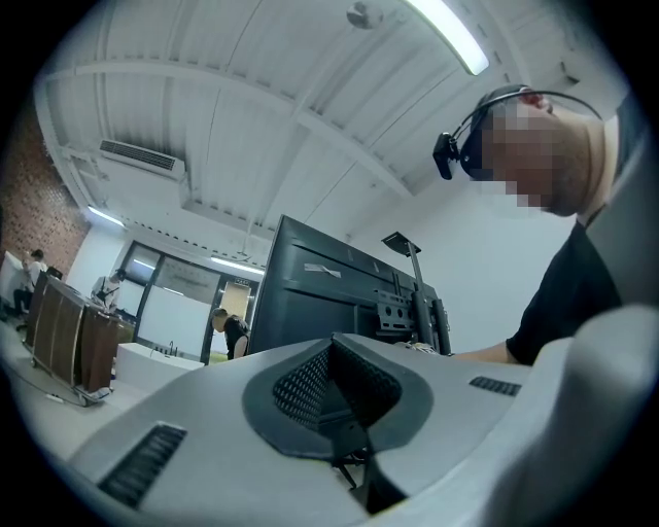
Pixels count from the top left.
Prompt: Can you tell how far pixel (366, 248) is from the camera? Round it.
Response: Around 201 centimetres.

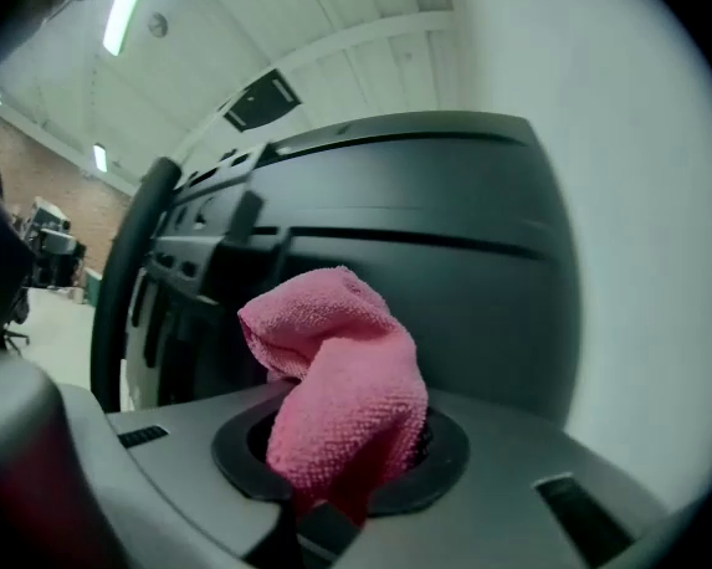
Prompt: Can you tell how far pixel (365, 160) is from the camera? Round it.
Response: Around 20 centimetres.

